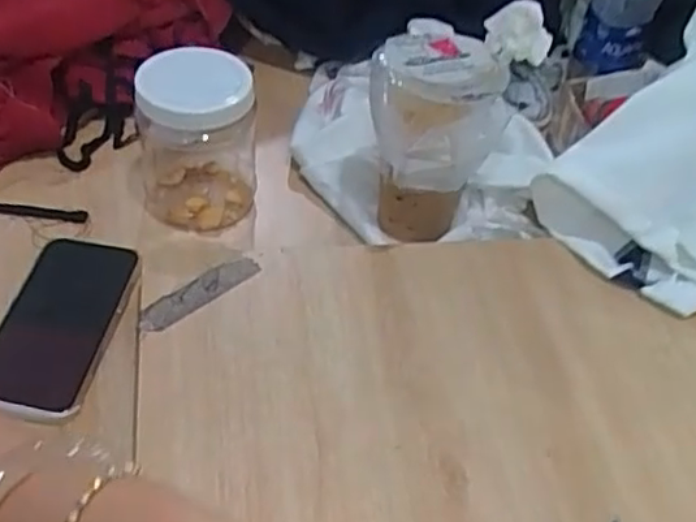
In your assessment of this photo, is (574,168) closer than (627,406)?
No

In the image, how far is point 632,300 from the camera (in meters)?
0.59

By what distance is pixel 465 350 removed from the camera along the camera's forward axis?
1.768 feet

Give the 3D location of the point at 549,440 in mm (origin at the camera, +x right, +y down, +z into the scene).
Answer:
(128, 115, 495)

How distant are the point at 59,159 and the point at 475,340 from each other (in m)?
0.41

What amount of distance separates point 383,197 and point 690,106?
0.24 meters

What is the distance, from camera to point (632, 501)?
47.4cm

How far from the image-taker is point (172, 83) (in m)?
0.60

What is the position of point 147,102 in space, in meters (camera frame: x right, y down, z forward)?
(-0.152, -0.119, 0.588)

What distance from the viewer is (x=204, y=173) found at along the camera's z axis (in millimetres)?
705

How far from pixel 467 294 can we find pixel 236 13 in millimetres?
455

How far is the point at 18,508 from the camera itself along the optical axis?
0.23m

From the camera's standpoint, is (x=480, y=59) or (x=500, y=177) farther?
(x=500, y=177)

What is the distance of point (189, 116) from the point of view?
0.58m

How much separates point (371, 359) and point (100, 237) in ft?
0.85

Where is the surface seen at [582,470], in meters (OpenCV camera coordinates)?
(0.146, 0.132, 0.484)

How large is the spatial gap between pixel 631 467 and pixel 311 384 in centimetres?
21.0

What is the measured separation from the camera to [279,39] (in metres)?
0.89

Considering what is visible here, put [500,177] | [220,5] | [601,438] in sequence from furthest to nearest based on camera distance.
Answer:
[220,5], [500,177], [601,438]

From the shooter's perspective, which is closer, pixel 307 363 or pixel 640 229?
pixel 307 363

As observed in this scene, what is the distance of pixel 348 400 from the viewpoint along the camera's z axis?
505 mm

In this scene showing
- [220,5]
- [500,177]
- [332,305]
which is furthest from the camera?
[220,5]
